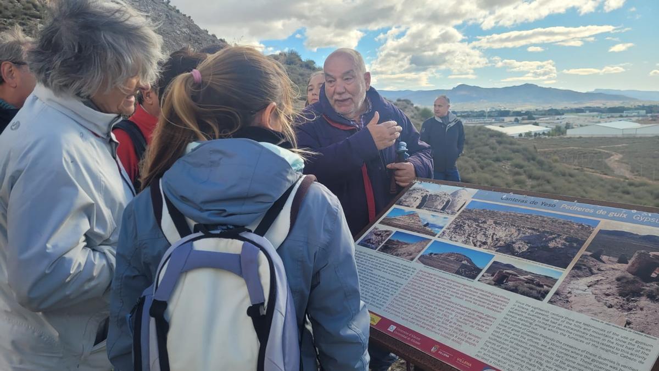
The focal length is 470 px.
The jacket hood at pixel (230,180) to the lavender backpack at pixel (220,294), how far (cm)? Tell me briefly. It comes to 21.5 cm.
